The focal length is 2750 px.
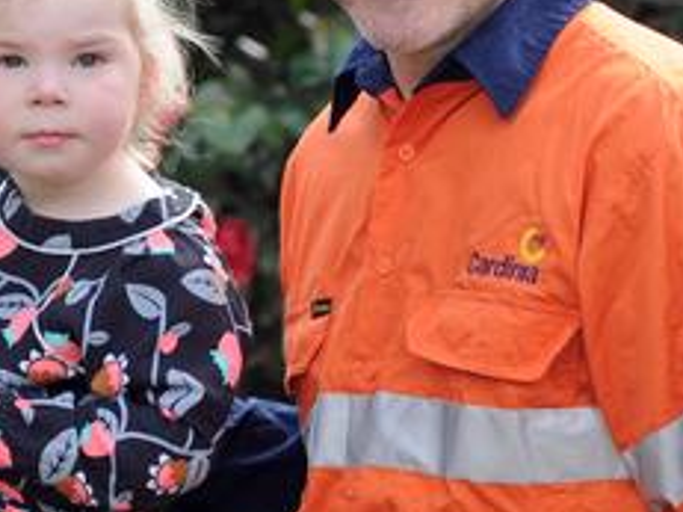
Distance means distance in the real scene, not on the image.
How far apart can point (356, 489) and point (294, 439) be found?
11.0 inches

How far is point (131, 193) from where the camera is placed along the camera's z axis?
286 cm

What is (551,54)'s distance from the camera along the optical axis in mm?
2703

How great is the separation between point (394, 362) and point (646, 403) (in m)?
0.29

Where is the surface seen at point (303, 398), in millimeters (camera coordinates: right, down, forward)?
(-41, 150, 2922)

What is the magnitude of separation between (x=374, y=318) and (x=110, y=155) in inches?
12.6

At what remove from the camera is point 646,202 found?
2541 millimetres

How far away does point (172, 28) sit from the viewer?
9.64 feet

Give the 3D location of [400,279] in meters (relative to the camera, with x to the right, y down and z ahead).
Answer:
(0.06, 0.02, 2.75)

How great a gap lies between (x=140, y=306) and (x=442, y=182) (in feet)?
1.08

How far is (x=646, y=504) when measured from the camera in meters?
2.61

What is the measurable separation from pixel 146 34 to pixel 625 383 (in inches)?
25.1

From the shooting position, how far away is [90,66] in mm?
2792

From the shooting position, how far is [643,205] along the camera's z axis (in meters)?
2.54

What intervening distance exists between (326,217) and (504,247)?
345mm

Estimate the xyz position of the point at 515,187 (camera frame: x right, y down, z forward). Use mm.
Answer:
(166, -65, 2646)

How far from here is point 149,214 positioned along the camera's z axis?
2840 mm

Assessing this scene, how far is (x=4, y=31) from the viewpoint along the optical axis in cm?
277
